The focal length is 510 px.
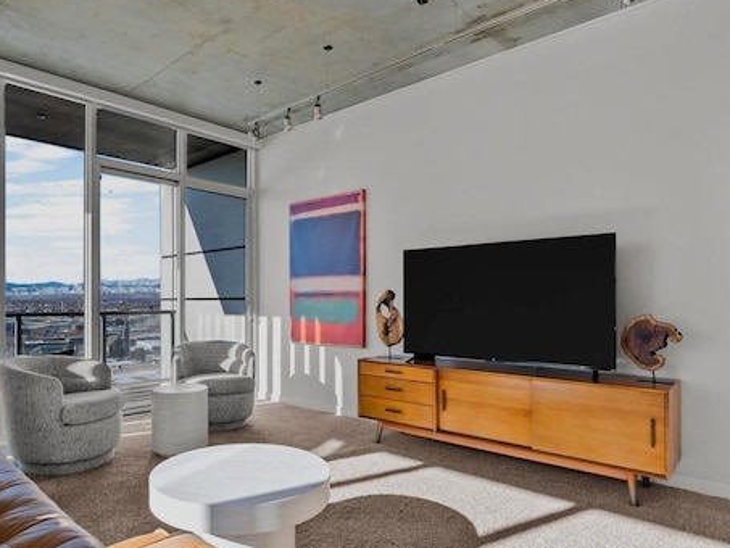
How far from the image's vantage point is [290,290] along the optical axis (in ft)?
18.6

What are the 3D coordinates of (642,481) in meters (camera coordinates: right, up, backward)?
(1.75, -1.32, -3.37)

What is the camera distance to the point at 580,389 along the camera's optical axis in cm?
322

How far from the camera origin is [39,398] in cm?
310

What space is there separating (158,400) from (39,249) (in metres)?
1.79

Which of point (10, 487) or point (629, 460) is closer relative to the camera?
point (10, 487)

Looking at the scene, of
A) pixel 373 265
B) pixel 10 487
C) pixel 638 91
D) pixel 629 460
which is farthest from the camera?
pixel 373 265

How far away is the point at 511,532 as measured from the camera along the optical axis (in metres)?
2.59

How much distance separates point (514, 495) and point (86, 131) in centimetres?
458

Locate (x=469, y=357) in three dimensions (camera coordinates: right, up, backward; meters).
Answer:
(0.78, -0.64, -3.93)

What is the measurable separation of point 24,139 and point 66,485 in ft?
9.46

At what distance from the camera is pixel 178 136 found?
531 cm

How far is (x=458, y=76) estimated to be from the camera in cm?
446

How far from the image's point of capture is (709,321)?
3264mm

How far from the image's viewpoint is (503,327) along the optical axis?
377cm

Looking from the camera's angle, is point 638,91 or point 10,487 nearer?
point 10,487

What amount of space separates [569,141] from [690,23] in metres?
0.92

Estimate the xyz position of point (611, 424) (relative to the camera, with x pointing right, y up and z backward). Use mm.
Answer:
(1434, -889, -3103)

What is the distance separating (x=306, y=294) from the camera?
5483 millimetres

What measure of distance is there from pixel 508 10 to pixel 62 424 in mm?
4075

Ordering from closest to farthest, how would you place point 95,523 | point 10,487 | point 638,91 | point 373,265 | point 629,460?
point 10,487, point 95,523, point 629,460, point 638,91, point 373,265

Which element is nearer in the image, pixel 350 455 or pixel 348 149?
pixel 350 455

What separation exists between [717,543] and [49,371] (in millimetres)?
4323
